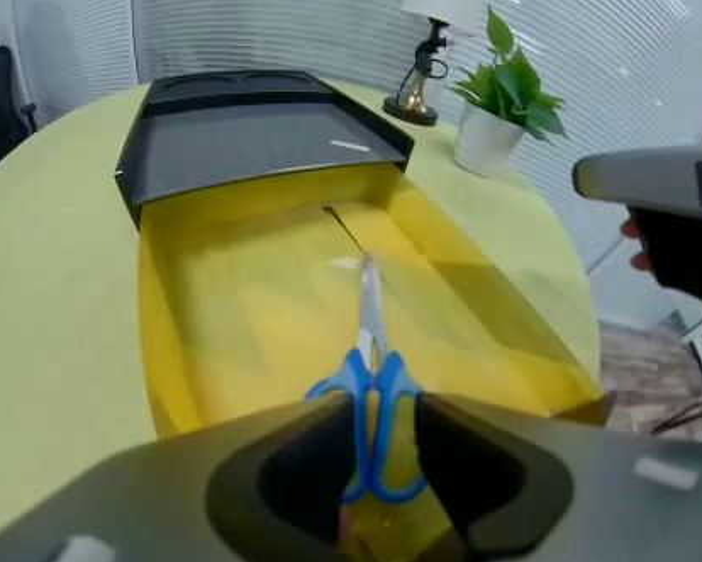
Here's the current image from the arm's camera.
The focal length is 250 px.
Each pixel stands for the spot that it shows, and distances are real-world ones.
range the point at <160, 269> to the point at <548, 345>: 0.24 meters
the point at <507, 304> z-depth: 0.15 meters
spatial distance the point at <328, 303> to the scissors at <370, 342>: 0.04 meters
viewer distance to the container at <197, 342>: 0.14 meters
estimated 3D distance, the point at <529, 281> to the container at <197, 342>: 0.29 meters
